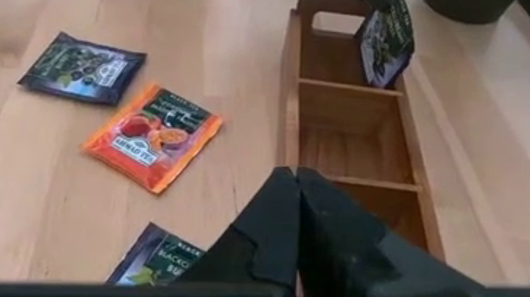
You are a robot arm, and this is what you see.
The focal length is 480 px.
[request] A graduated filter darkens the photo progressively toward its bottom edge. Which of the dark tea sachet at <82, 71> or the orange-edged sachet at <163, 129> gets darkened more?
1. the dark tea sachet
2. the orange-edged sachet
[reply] 2
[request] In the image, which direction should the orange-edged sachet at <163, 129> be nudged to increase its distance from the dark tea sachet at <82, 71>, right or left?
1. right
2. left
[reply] 1
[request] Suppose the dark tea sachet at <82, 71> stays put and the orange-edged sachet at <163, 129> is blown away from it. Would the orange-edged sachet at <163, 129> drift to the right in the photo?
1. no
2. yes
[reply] 2
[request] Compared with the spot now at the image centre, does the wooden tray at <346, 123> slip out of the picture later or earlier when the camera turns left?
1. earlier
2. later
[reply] 1
